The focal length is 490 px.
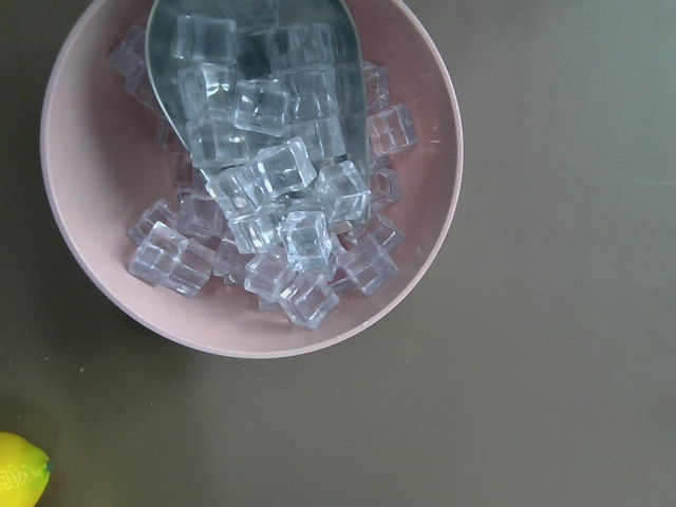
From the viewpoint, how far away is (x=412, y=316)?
1.177ft

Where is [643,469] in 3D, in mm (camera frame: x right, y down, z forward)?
(253, 181, 403)

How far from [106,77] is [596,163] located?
0.327m

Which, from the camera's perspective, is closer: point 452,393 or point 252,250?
point 252,250

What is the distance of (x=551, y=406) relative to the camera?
1.259 feet

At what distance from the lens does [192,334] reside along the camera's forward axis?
9.82 inches

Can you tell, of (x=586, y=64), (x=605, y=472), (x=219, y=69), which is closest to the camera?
(x=219, y=69)

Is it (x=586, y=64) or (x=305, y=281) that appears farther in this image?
(x=586, y=64)

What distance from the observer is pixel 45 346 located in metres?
0.329

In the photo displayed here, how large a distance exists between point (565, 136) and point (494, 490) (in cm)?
27.9

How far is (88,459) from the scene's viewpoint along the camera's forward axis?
34.3cm

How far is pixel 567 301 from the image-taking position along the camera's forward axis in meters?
0.372

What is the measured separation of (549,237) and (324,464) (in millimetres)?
239

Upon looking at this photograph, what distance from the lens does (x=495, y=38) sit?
13.23 inches

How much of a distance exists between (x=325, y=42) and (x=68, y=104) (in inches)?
4.93

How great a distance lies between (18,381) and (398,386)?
0.264 m

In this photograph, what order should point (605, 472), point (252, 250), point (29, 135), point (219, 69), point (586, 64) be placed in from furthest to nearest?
point (605, 472) > point (586, 64) > point (29, 135) > point (252, 250) > point (219, 69)

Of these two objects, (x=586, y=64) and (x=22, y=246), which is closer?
(x=22, y=246)

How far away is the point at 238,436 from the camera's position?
0.355m

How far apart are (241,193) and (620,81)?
11.37 inches

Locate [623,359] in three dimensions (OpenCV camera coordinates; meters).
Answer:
(0.225, 0.085, 0.385)

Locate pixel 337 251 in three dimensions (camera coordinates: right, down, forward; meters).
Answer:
(-0.001, 0.000, 0.273)

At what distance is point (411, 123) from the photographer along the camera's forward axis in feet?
0.931
